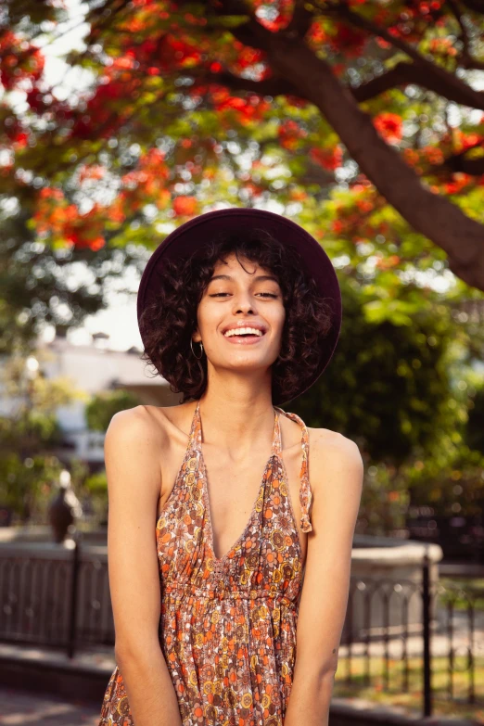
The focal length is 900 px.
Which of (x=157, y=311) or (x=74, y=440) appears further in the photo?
(x=74, y=440)

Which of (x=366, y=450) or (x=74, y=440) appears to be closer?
(x=366, y=450)

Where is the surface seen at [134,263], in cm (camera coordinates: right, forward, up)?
(-226, 1894, 210)

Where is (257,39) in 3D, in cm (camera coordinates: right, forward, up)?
(9, 514, 186)

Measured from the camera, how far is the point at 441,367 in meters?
14.2

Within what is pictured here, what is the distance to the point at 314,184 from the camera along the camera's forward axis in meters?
8.23

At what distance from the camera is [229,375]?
2.13 metres

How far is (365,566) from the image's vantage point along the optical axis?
8555 millimetres

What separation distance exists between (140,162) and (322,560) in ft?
24.7

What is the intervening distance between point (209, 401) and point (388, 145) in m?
3.05

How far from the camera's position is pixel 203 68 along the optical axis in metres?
6.03

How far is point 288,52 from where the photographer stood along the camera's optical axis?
4.97 meters

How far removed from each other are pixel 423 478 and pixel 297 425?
1809 centimetres

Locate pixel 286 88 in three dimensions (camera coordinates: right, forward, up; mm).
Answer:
(274, 5461, 1672)

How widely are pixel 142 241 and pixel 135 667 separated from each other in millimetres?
6948

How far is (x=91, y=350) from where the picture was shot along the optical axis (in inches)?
2015

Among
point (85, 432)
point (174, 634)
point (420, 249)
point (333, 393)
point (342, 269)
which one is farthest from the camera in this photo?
point (85, 432)

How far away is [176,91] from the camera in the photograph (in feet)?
22.0

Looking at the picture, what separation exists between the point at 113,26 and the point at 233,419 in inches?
195

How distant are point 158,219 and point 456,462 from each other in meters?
13.5

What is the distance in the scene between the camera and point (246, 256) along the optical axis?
2.15 metres

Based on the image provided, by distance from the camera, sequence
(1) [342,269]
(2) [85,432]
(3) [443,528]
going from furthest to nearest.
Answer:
(2) [85,432] > (3) [443,528] > (1) [342,269]

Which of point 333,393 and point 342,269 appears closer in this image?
point 342,269
